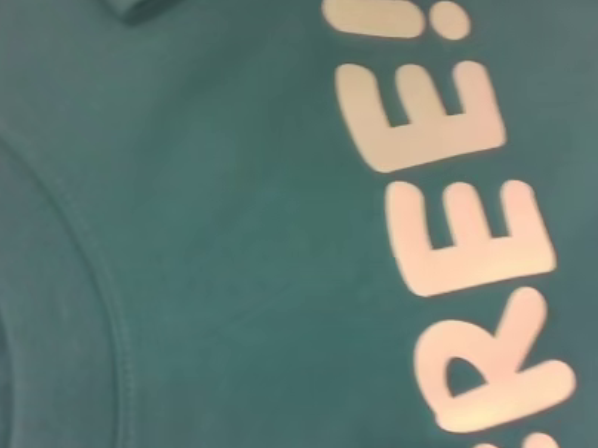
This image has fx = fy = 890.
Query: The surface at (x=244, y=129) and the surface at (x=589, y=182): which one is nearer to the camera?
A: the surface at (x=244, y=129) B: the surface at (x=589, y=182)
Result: A: the surface at (x=244, y=129)
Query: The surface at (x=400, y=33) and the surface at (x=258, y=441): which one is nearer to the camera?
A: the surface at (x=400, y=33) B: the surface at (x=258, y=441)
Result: B: the surface at (x=258, y=441)
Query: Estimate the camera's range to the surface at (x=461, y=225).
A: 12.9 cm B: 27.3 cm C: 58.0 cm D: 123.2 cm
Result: B: 27.3 cm
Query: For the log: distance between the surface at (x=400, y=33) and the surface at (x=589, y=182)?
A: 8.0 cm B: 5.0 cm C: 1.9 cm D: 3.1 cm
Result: A: 8.0 cm
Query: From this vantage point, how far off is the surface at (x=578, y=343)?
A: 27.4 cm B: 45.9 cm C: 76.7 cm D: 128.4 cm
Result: A: 27.4 cm
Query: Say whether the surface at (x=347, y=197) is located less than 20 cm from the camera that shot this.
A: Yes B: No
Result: B: No
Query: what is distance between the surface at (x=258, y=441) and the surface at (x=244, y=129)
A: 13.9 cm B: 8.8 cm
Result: B: 8.8 cm
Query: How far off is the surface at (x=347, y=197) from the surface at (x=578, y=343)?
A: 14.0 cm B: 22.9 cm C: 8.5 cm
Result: C: 8.5 cm
